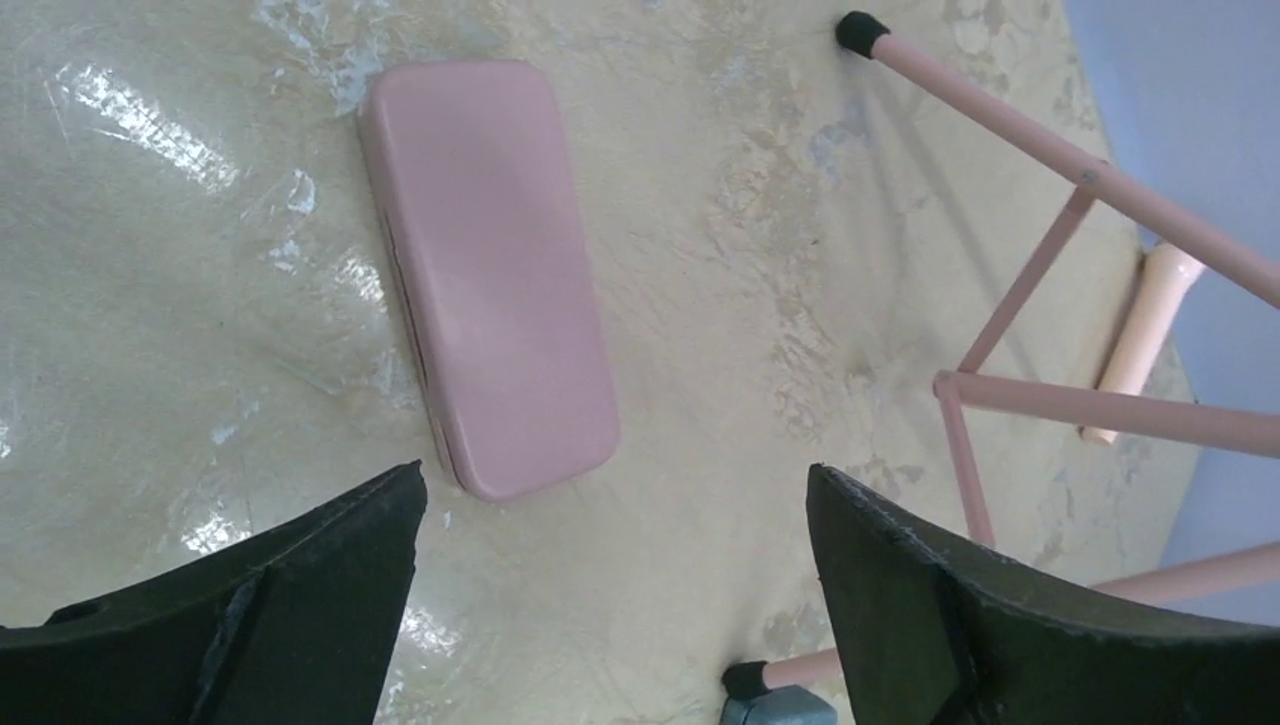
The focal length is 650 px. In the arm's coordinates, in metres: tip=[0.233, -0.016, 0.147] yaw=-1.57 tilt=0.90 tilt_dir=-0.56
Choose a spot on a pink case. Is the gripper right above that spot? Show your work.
Pink case: at (459, 120)
Where the gripper would land: (455, 403)
Error right in the image ≈ 0.003 m
Error up in the image ≈ 0.101 m
Image right, in the arm's axes = (cos(yaw), sin(yaw)) = (cos(-1.57), sin(-1.57)) = (0.001, -1.000)
Image up, in the arm's axes = (-sin(yaw), cos(yaw)) = (1.000, 0.001)
Move = error right × image right + error up × image up = 0.003 × (0.001, -1.000) + 0.101 × (1.000, 0.001) = (0.101, -0.003) m
New position = tip + move = (0.233, -0.016) + (0.101, -0.003) = (0.334, -0.019) m
Length of the move = √(0.101² + (-0.003)²) = 0.101 m
Lined up (within 0.02 m)? 0.101 ≥ 0.02, so no
